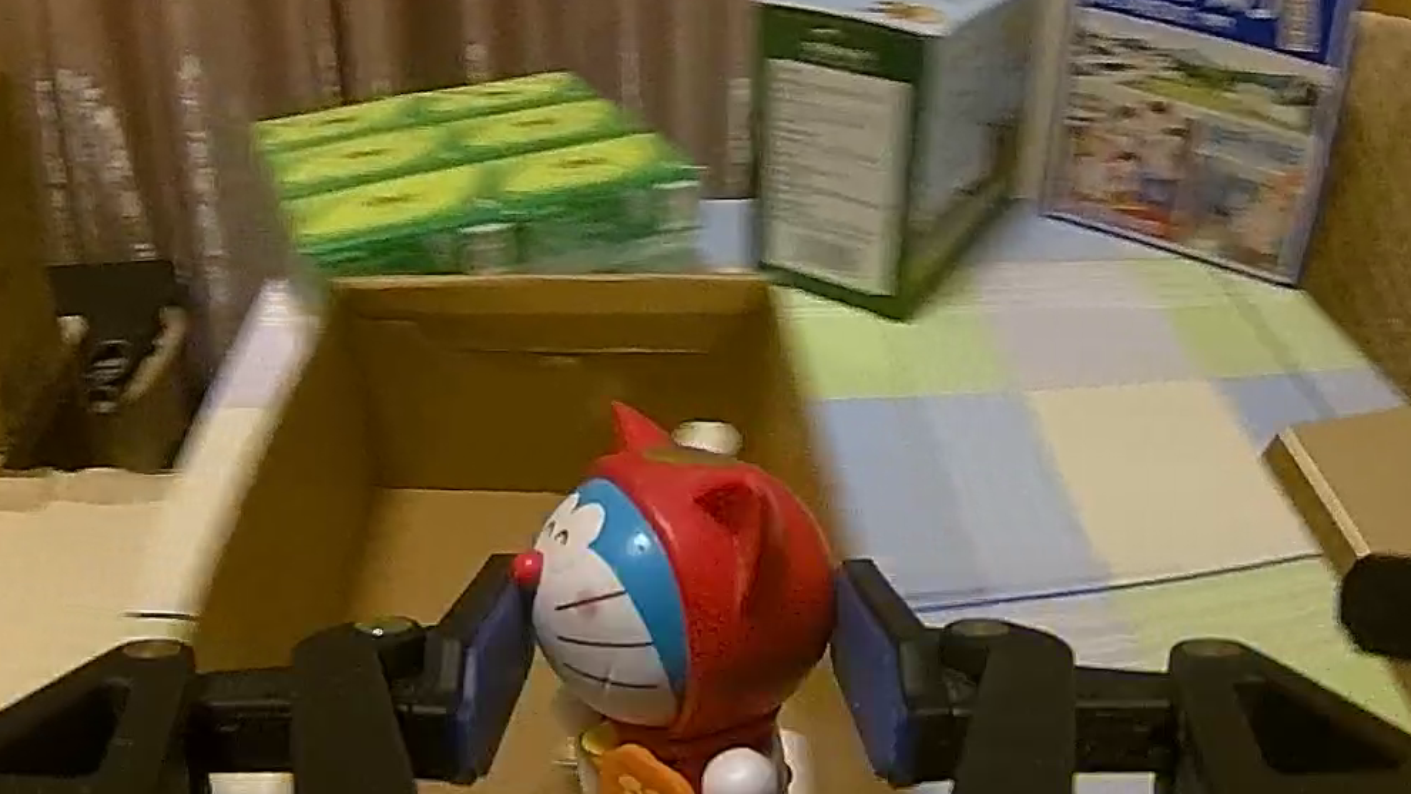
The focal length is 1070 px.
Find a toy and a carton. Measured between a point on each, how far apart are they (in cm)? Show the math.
Toy: at (679, 582), depth ≈ 13.2 cm
Carton: at (892, 73), depth ≈ 64.6 cm
Difference in the image plane ≈ 22.7 cm
Depth difference = 64.6 - 13.2 = 51.4 cm
Total distance = sqrt(difference in the image plane^2 + depth difference^2) = sqrt(22.7^2 + 51.4^2) = 56.2 cm
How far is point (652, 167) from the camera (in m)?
0.704
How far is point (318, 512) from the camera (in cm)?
45.0
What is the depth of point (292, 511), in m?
0.418
